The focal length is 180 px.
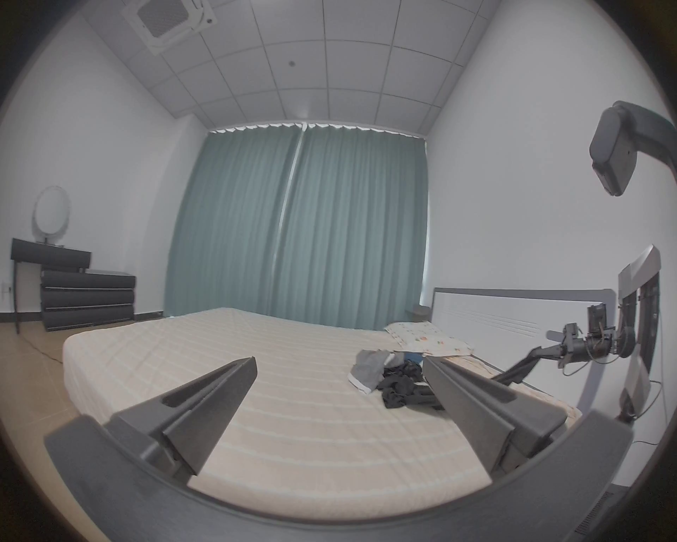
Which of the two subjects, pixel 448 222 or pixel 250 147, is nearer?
pixel 448 222

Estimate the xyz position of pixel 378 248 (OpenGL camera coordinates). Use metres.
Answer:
(0.457, 0.251, -2.006)

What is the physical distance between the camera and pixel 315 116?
200.4cm

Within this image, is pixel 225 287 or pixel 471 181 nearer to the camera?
pixel 471 181

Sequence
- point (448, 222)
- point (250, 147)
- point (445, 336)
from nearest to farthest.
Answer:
point (445, 336) → point (448, 222) → point (250, 147)

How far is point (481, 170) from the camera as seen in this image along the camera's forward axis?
1.028 m

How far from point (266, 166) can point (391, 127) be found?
1747 millimetres

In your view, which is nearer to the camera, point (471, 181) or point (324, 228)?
point (471, 181)

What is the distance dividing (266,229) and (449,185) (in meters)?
2.018

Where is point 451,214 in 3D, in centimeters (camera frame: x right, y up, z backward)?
(105.4, 51.9, -149.1)

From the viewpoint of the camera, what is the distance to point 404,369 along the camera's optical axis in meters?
0.712

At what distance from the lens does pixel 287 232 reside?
2.019 meters

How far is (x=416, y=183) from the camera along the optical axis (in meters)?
2.050

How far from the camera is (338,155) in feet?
6.812

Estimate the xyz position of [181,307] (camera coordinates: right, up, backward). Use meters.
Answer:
(-2.095, -0.487, -1.967)

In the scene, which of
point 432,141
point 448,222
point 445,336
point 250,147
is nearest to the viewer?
point 445,336

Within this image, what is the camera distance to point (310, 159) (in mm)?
2074

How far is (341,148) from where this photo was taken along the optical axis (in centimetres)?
208.5

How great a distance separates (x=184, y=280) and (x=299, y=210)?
1787mm

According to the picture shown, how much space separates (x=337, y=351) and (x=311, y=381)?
0.375 metres

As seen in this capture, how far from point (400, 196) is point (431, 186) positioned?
413 millimetres

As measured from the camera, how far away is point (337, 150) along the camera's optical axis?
6.833 feet

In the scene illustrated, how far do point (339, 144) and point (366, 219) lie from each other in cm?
109.9
